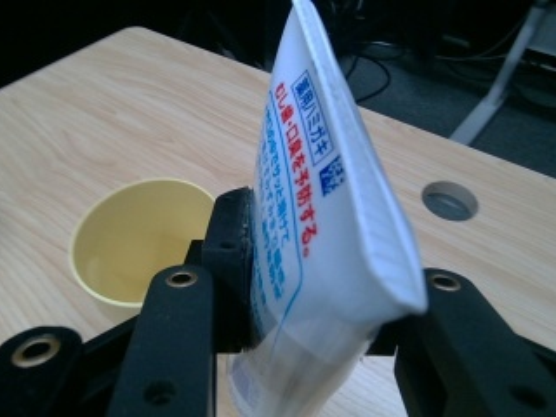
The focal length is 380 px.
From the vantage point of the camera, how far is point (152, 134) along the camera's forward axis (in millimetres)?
420

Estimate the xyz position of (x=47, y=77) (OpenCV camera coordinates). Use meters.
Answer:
(-0.318, -0.181, 0.504)

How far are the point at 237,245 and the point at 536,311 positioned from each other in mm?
289

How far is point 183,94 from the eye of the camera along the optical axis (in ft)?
1.549

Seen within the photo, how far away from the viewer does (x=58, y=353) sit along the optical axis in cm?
5.8

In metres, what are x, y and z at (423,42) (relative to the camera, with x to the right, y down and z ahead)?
(0.550, -0.631, 1.455)

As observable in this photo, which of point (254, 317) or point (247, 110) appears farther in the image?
point (247, 110)

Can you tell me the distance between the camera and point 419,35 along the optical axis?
147.4cm

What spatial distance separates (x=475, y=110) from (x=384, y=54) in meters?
0.528

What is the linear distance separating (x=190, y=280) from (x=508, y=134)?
1.613m

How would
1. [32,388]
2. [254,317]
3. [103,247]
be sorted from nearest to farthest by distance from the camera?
[32,388]
[254,317]
[103,247]

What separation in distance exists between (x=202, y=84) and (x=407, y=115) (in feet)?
3.870

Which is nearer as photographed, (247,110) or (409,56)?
(247,110)

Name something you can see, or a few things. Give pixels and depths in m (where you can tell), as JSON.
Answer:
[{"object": "mug", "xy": [139, 238], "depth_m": 0.256}, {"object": "tube", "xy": [327, 216]}]

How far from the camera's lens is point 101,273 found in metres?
0.227

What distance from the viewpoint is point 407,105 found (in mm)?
1527

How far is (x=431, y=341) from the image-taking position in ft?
0.211

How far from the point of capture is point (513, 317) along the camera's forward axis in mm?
281
